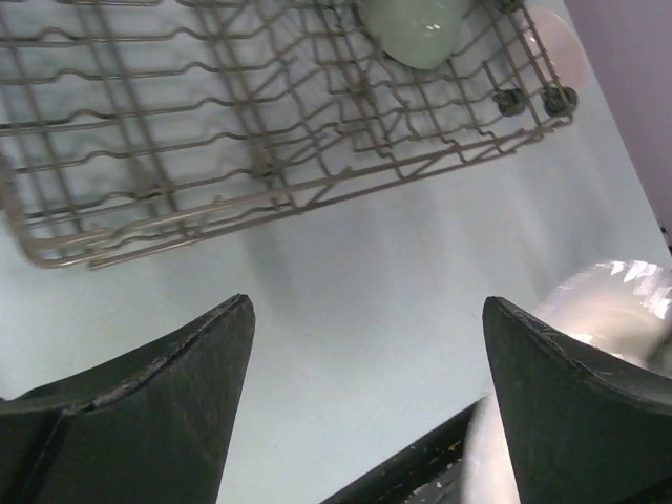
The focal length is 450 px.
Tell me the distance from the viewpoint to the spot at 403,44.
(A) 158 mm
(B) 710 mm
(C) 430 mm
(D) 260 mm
(C)
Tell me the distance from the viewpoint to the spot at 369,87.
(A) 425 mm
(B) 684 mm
(A)
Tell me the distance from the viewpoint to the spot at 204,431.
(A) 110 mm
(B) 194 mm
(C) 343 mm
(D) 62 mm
(A)
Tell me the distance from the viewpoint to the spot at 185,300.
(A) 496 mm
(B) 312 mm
(B)
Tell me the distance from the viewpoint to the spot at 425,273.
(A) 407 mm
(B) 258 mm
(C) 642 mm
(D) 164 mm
(A)
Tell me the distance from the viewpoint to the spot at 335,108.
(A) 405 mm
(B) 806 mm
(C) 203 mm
(A)
